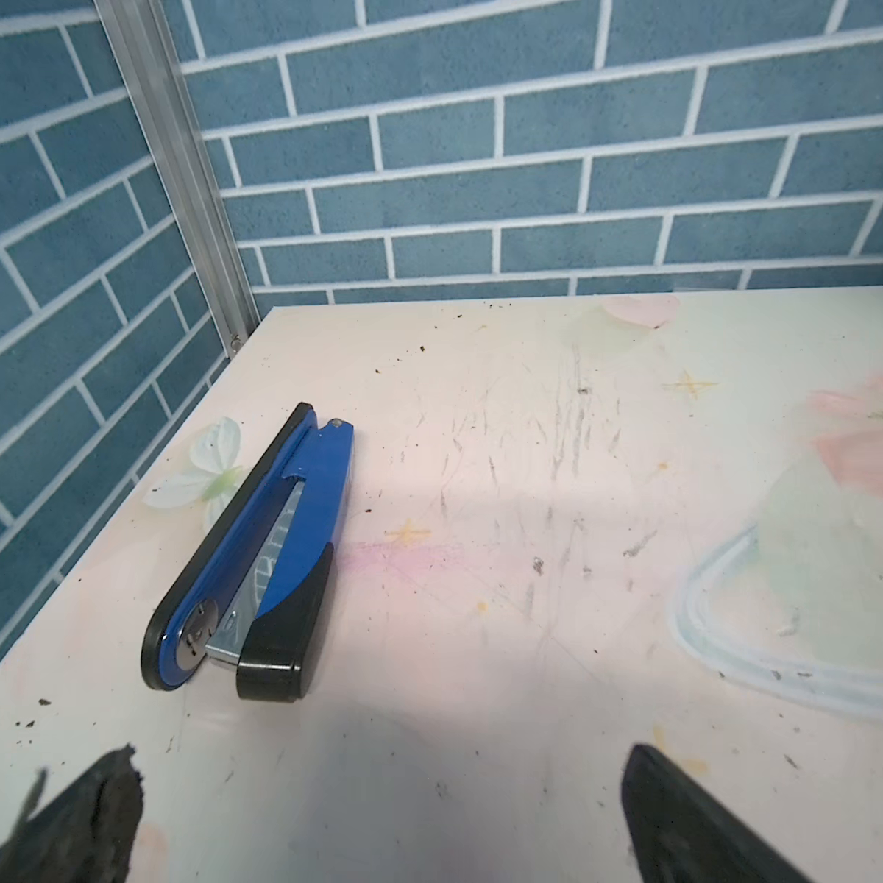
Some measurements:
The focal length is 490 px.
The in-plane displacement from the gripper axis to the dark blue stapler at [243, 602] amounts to 0.060 meters to the left and 0.060 meters down.
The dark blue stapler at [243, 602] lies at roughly 0.222 meters from the camera.
